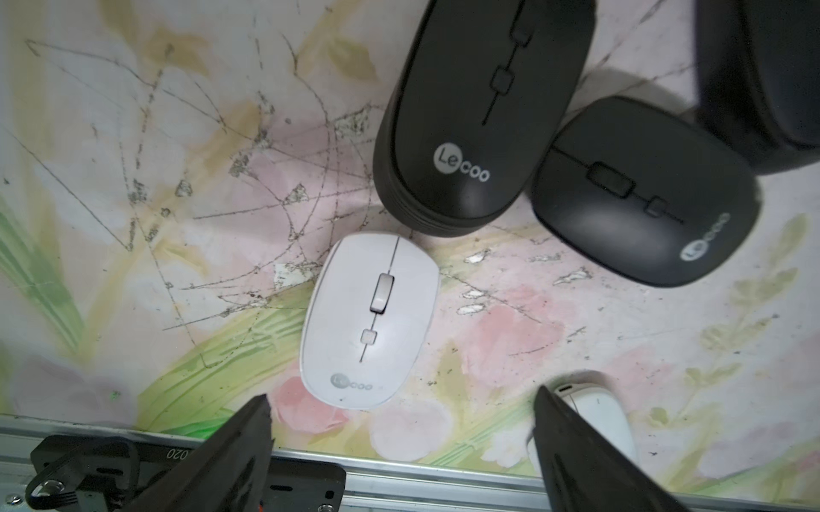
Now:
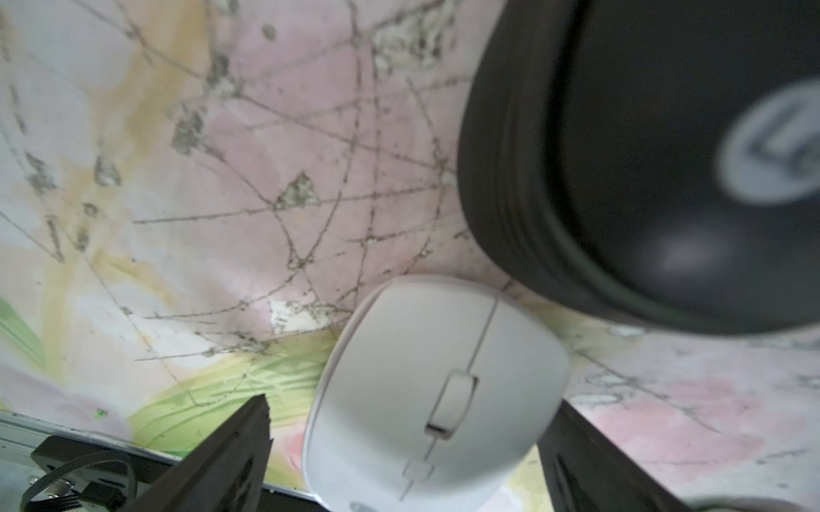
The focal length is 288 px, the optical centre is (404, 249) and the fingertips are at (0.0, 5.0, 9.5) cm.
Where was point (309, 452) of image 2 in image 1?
[305, 346]
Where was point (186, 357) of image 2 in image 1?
[207, 320]
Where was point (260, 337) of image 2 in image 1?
[265, 293]
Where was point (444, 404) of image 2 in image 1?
[378, 293]
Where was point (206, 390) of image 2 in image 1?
[216, 350]
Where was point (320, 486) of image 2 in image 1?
[313, 367]
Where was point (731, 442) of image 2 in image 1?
[549, 328]
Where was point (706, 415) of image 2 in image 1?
[529, 311]
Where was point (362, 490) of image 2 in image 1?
[338, 362]
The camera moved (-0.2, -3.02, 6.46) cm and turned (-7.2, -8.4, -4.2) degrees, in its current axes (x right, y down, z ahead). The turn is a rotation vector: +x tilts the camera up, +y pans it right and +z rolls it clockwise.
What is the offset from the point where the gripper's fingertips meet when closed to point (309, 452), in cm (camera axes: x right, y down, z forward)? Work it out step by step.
In image 1: (305, 346)
Lens distortion: small
Corrected for the turn = (305, 346) rotated by (7.2, 8.4, 4.2) degrees = (348, 299)
Disparity in y = 299 − 452 = -153 px
Pixels from centre = 299 − 249 = 50 px
Depth = (focal length × move down − pixels from centre × move ahead) ÷ disparity = (288 × (-3.02) − 50 × 6.46) ÷ (-153) = (-869.76 − 323) ÷ (-153) = -1192.76 ÷ (-153) = 7.8 cm
Right of the camera ≈ -2.5 cm
Down from the camera ≈ 5.2 cm
Offset = (right, down, depth) − fingertips = (-2.5, 5.2, 7.8) − (0.0, 5.0, 9.5) = (-2.5, 0.2, -1.7) cm
Between the fingers? maybe
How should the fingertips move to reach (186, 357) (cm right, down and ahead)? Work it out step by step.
In image 1: (207, 320)
Lens distortion: small
Corrected for the turn = (207, 320) rotated by (7.2, 8.4, 4.2) degrees = (264, 267)
Disparity in y = 267 − 357 = -90 px
Pixels from centre = 267 − 249 = 18 px
Depth = (focal length × move down − pixels from centre × move ahead) ÷ disparity = (288 × (-3.02) − 18 × 6.46) ÷ (-90) = (-869.76 − 116.28) ÷ (-90) = -986.04 ÷ (-90) = 11.0 cm
Right of the camera ≈ -8.3 cm
Down from the camera ≈ 3.9 cm
Offset = (right, down, depth) − fingertips = (-8.3, 3.9, 11.0) − (0.0, 5.0, 9.5) = (-8.3, -1.1, 1.5) cm
Between the fingers? no
